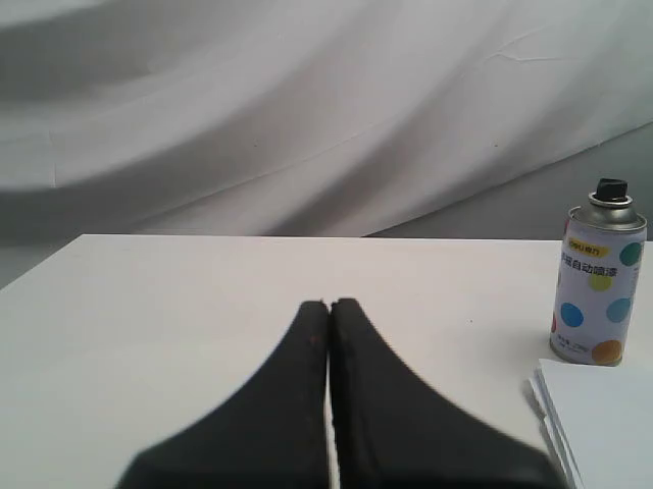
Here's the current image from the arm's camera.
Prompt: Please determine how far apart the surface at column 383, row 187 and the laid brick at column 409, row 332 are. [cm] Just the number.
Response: no laid brick visible

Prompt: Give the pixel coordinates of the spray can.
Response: column 600, row 279

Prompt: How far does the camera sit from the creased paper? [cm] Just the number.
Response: creased paper not found

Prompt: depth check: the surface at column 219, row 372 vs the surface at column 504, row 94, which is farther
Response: surface at column 504, row 94

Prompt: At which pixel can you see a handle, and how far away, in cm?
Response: not in the image

